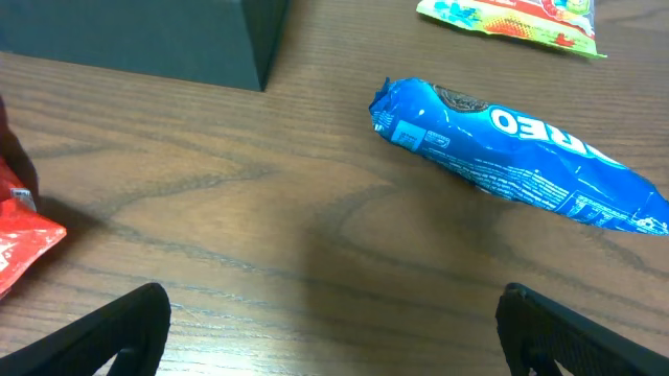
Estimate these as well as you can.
**Suppose someone mistakenly exchanged the positions of the red packet located at [31, 234] and the blue Oreo packet located at [518, 157]. Would the red packet located at [31, 234] end up on the right or left of the blue Oreo packet located at [518, 157] from this camera's view?**
Right.

**Which way does the blue Oreo packet located at [518, 157] slide in the picture if it's pulled toward the red packet located at [31, 234], left or right?**
Left.

**Reading the image line by line, starting at the top like a page of text, which of the red packet located at [31, 234] or the blue Oreo packet located at [518, 157] comes earlier?**
The blue Oreo packet.

